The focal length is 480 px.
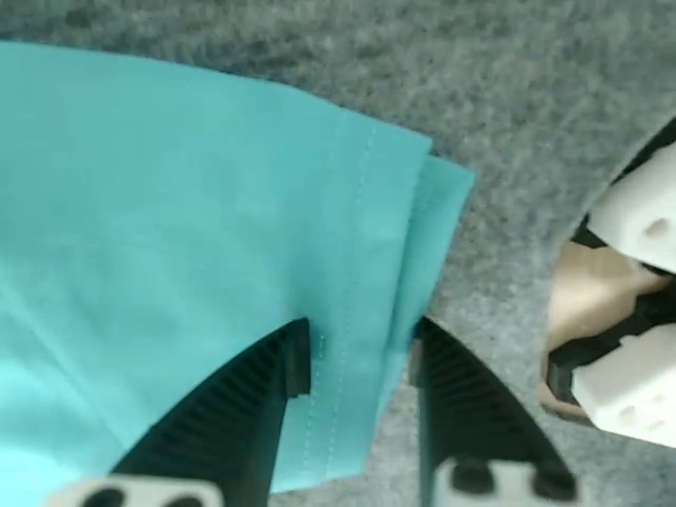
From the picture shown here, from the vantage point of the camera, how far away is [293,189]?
112 millimetres

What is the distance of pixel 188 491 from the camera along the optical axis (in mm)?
75

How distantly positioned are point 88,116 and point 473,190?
0.09 meters

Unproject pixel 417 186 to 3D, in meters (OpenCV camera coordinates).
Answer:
(0.019, -0.016, 0.114)

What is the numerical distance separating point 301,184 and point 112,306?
55mm

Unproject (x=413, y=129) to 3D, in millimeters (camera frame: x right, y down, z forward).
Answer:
(18, -29, 110)

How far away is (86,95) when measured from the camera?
9.9 cm

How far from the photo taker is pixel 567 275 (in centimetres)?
13.5

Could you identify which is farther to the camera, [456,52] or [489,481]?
[456,52]

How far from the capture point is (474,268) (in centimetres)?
12.4

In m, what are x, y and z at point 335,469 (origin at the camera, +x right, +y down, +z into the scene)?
(0.000, 0.060, 0.134)

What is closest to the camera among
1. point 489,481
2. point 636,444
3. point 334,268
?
point 489,481

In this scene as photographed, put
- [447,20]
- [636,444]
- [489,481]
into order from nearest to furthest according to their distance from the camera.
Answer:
[489,481] → [447,20] → [636,444]

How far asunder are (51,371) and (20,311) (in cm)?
1.8

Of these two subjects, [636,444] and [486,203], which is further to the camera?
[636,444]

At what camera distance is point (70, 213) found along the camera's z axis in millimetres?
108

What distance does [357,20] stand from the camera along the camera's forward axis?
0.10 m

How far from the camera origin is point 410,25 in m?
0.10

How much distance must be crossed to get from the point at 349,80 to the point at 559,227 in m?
0.06

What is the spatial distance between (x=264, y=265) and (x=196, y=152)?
31 millimetres

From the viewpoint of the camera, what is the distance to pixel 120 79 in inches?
3.93

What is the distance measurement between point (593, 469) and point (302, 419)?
11.2 cm

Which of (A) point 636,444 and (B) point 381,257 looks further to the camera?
(A) point 636,444
